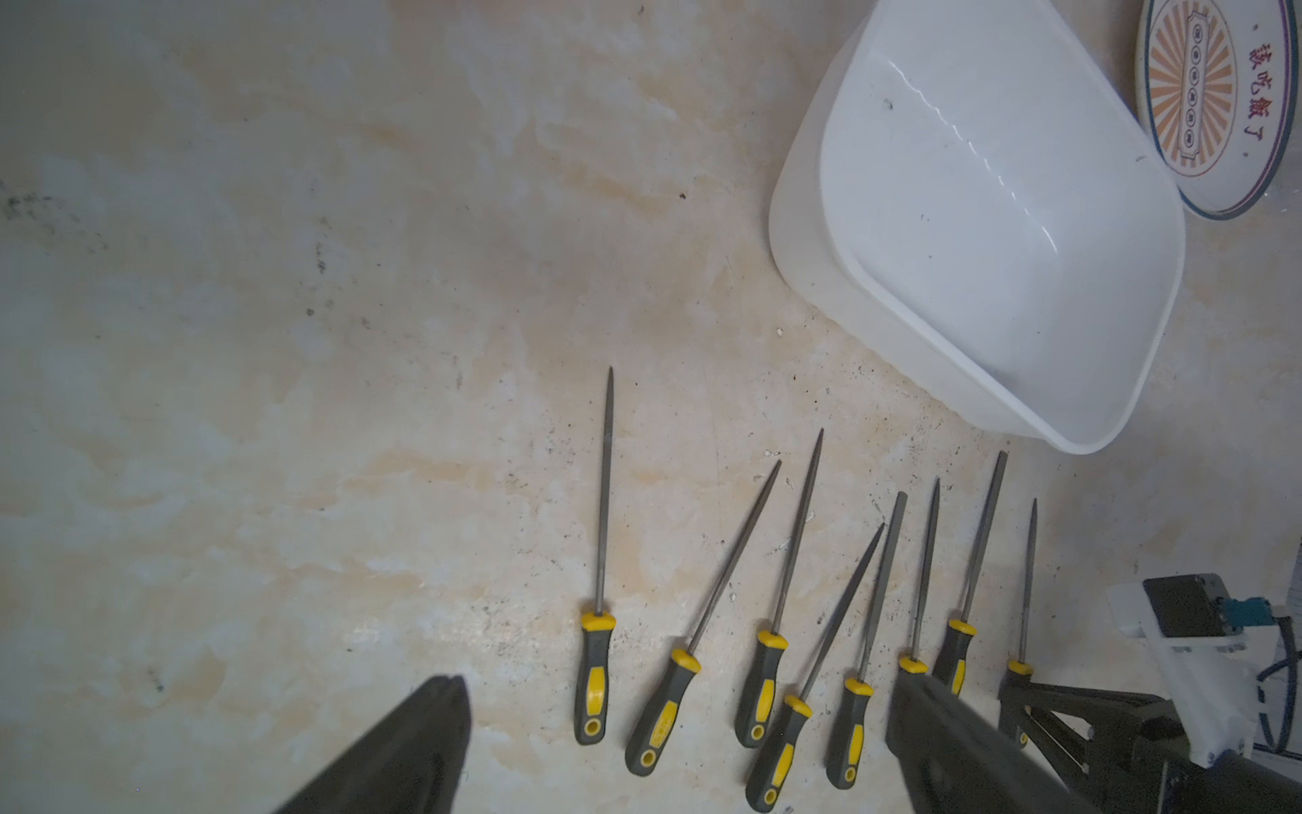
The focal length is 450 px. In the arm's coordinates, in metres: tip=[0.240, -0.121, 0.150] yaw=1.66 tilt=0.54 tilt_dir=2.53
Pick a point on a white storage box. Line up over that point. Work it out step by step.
White storage box: at (985, 210)
Spot straight below the gripper: (561, 515)
Error right in the image: about 0.263 m
Error up in the image: about 0.162 m
Image right, in the arm's axes = (cos(yaw), sin(yaw)) = (cos(1.66), sin(1.66)) = (-0.089, 0.996)
Image up, in the arm's axes = (-sin(yaw), cos(yaw)) = (-0.996, -0.089)
Move = error right * image right + error up * image up = 0.263 * (-0.089, 0.996) + 0.162 * (-0.996, -0.089) = (-0.185, 0.248) m
New position = tip + move = (0.240, -0.121) + (-0.185, 0.248) = (0.055, 0.127) m
Length of the move = sqrt((-0.185)^2 + 0.248^2) = 0.309 m
Lined up to begin with (within 0.02 m)? 0.309 >= 0.02, so no
